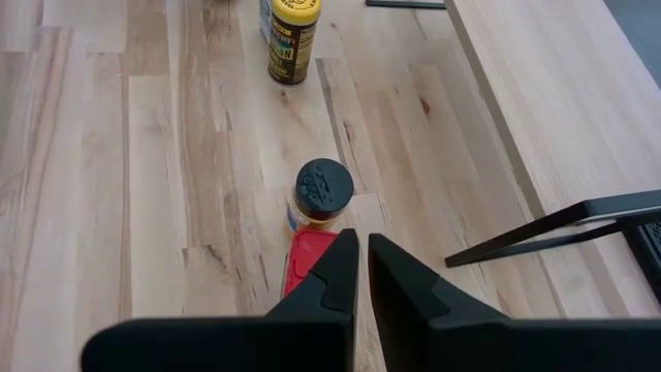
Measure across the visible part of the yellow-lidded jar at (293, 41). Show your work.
Real size: about 4.7 cm
Edge pixels: (269, 40), (312, 42)
Apparent size = sqrt((312 - 269)^2 + (42 - 40)^2) = 43 px
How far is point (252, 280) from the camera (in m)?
0.326
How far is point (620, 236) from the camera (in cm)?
43.7
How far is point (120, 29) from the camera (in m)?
0.401
